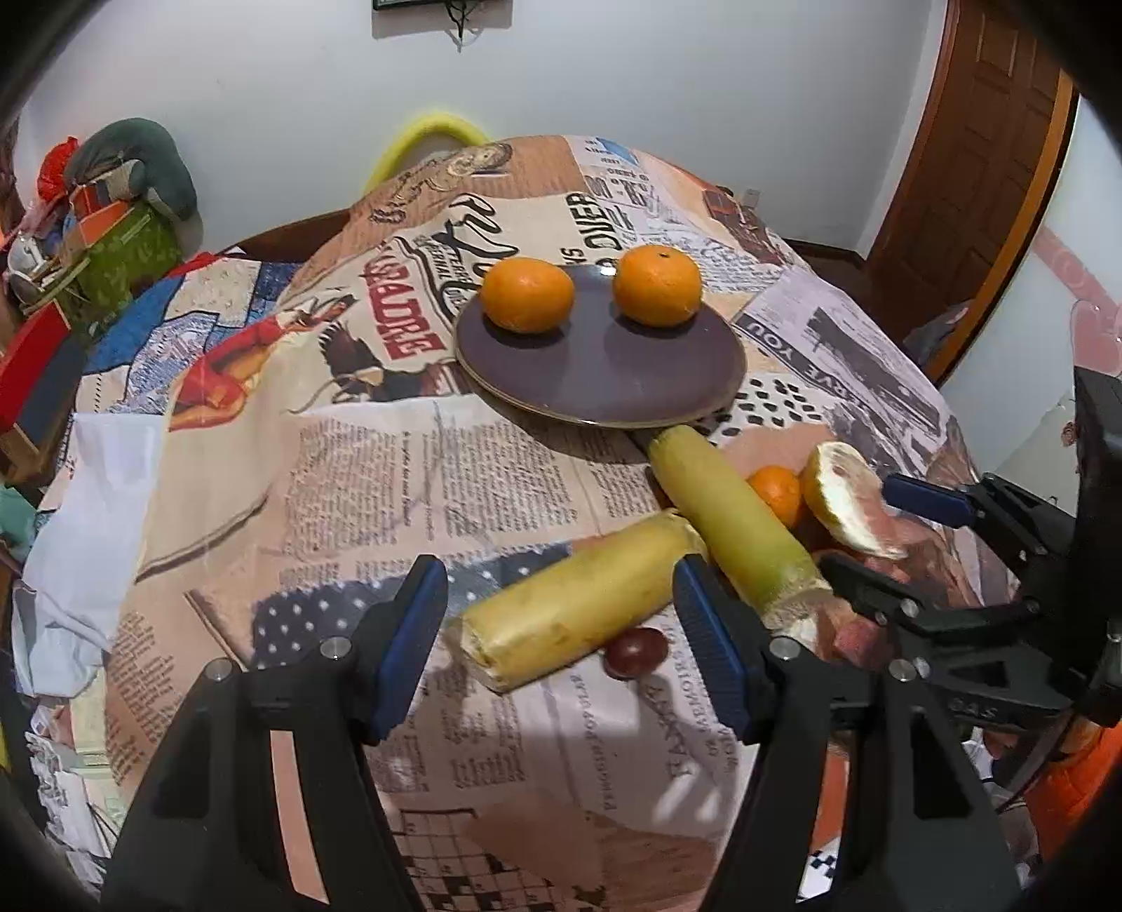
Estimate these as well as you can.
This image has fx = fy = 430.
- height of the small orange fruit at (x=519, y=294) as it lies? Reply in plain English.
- The small orange fruit at (x=519, y=294) rises 4.2 centimetres from the table.
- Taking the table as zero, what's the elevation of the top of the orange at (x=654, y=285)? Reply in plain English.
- Measured up from the table, the highest point of the orange at (x=654, y=285) is at 4.8 centimetres.
